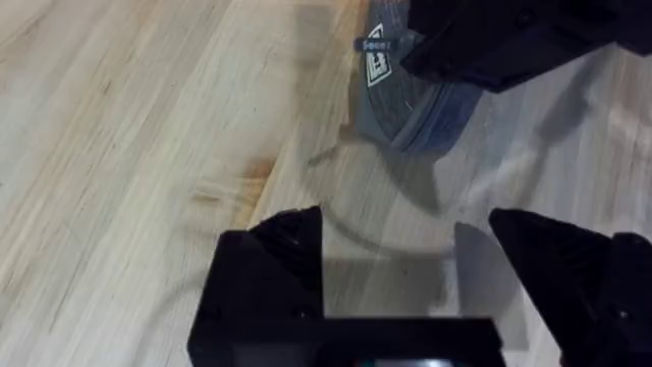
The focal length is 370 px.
sensor-to-pixel (502, 145) distance = 0.280 meters.
measured distance pixel (579, 205) to pixel (308, 66) = 0.227 meters.
lens-to-pixel (484, 161) distance = 0.276 meters.
